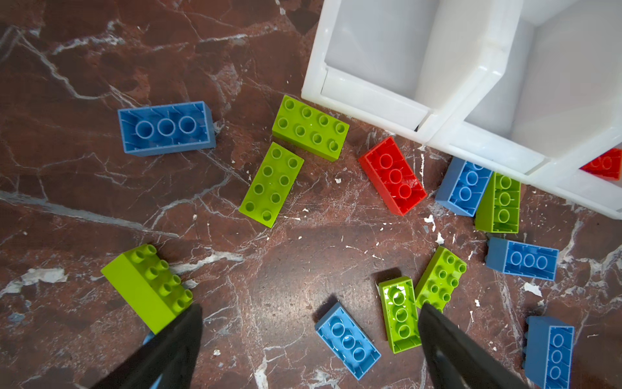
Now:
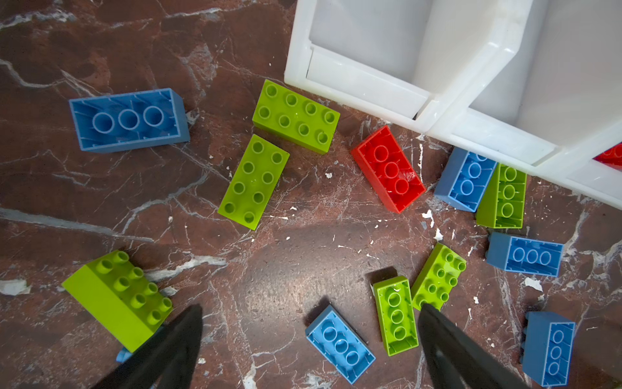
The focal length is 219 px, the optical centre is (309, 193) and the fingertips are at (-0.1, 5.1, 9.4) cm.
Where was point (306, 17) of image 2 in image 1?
[323, 42]
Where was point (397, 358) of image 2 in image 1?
[402, 357]
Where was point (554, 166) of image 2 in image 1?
[544, 175]
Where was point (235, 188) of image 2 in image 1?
[255, 189]
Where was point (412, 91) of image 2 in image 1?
[413, 107]
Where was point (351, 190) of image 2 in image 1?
[358, 194]
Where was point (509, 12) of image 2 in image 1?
[495, 41]
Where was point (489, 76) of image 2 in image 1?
[480, 94]
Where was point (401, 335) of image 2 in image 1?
[406, 333]
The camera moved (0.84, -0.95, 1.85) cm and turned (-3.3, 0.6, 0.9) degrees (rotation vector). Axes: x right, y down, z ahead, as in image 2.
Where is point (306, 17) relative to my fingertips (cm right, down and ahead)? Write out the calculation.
Same point in image 1: (323, 42)
Lens distortion: small
Without the rotation = (323, 42) rotated by (3.3, -0.6, -0.9) degrees = (319, 22)
Parallax in x = 319 - 306 = 13 px
Pixels from centre = 319 - 309 = 10 px
Depth = (focal length * move right - pixels from centre * move ahead) / parallax = (219 * 0.84 - 10 * 1.85) / 13 = (183.96 - 18.5) / 13 = 165.46 / 13 = 12.7 cm
Right of the camera ~ -0.2 cm
Down from the camera ~ -9.6 cm
From the fingertips = (right, down, depth) - fingertips = (-0.2, -9.6, 12.7) - (-0.1, 5.1, 9.4) = (-0.1, -14.7, 3.3) cm
Between the fingers? no
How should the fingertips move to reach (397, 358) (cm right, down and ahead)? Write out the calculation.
Same point in image 1: (402, 357)
Lens distortion: small
Without the rotation = (402, 357) rotated by (3.3, -0.6, -0.9) degrees = (398, 336)
Parallax in y = 336 - 358 = -22 px
Pixels from centre = 336 - 193 = 143 px
Depth = (focal length * move down - pixels from centre * move ahead) / parallax = (219 * (-0.95) - 143 * 1.85) / (-22) = (-208.05 - 264.55) / (-22) = -472.6 / (-22) = 21.5 cm
Right of the camera ~ 8.7 cm
Down from the camera ~ 15.2 cm
From the fingertips = (right, down, depth) - fingertips = (8.7, 15.2, 21.5) - (-0.1, 5.1, 9.4) = (8.8, 10.1, 12.1) cm
Between the fingers? no
